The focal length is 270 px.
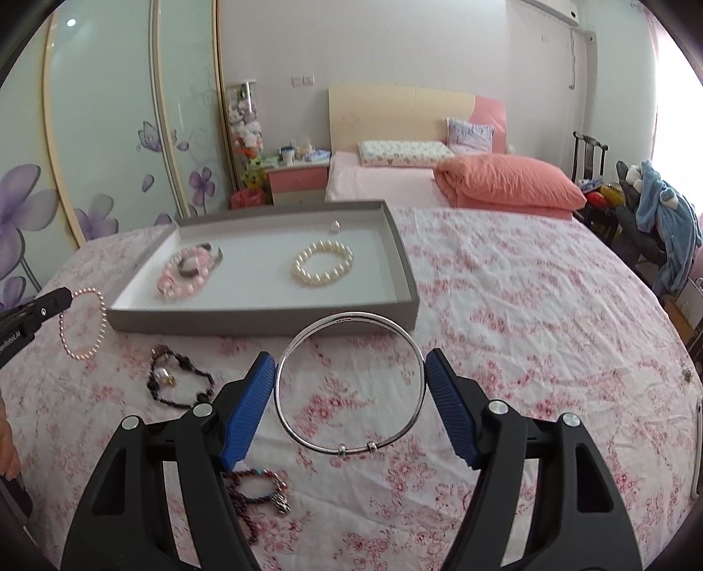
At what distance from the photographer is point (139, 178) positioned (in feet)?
3.26

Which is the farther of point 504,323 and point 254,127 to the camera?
point 254,127

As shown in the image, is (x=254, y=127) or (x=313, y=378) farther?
(x=254, y=127)

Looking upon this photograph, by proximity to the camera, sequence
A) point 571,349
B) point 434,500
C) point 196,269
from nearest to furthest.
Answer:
point 434,500 < point 571,349 < point 196,269

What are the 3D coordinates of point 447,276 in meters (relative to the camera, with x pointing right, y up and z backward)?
(0.102, 0.009, -0.274)

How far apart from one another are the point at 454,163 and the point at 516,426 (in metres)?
1.29

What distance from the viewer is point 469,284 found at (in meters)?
0.26

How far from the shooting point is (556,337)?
19.6cm

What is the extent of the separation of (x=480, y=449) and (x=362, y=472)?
0.10 metres

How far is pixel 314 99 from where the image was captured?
176.2 cm

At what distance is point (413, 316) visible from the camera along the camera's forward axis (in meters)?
0.20

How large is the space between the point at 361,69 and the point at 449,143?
2.993ft

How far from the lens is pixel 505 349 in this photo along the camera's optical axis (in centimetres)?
19.4

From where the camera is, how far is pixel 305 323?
0.20m

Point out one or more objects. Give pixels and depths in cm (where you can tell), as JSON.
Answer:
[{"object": "silver bangle", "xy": [350, 382]}, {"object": "orange quilt", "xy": [510, 187], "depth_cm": 94.5}, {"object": "tray", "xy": [264, 319], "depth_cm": 20.0}, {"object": "pearl", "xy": [162, 375], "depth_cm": 17.3}, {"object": "bracelet", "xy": [84, 323]}, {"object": "wardrobe", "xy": [110, 132]}]

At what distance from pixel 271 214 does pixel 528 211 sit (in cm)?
113.2

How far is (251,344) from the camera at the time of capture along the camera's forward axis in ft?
0.69

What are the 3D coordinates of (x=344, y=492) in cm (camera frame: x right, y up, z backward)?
(-0.4, -11.9, -12.2)
